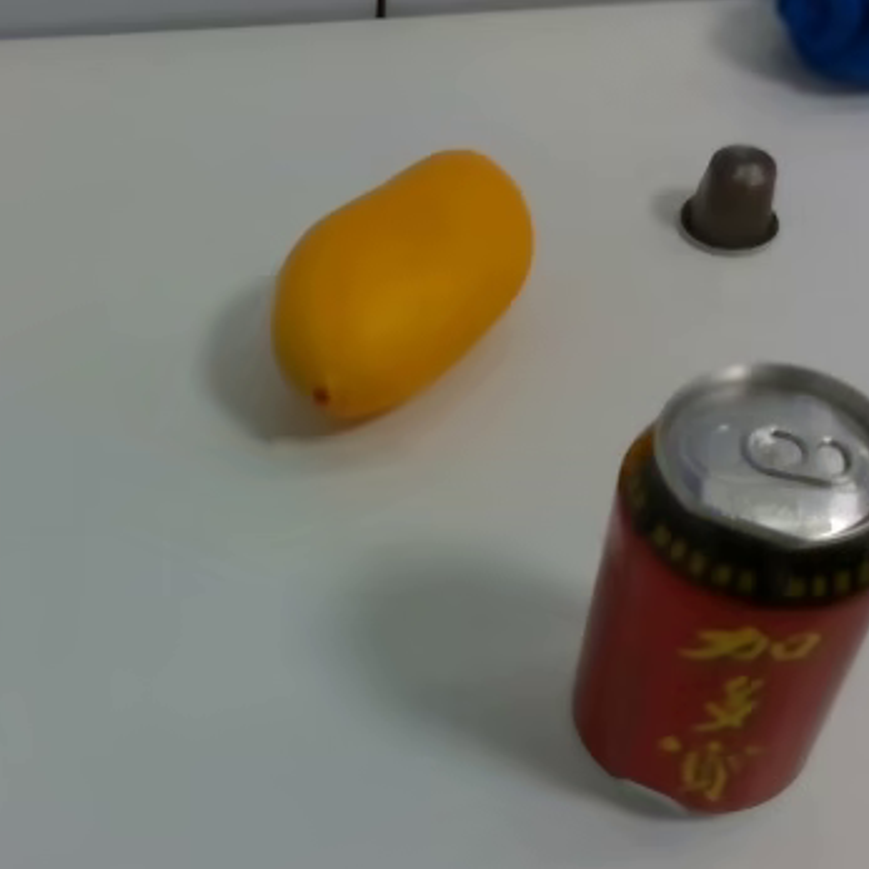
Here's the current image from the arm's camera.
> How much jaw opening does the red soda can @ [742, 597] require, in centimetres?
Roughly 6.4 centimetres.
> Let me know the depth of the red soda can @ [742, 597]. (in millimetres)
That's 336 millimetres.
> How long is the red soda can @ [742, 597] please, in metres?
Approximately 0.117 metres.
